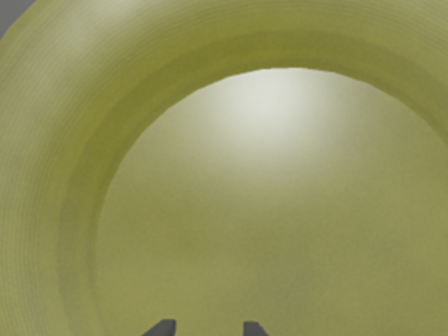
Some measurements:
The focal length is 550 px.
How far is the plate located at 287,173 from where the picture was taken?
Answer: Depth: 16 cm.
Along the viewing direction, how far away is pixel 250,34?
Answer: Estimated at 15 cm.
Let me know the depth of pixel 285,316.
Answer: Roughly 17 cm.
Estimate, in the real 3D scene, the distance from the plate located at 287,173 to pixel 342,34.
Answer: Estimated: 4 cm.
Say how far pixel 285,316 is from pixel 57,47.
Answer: Roughly 10 cm.
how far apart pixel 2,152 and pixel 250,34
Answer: approx 8 cm
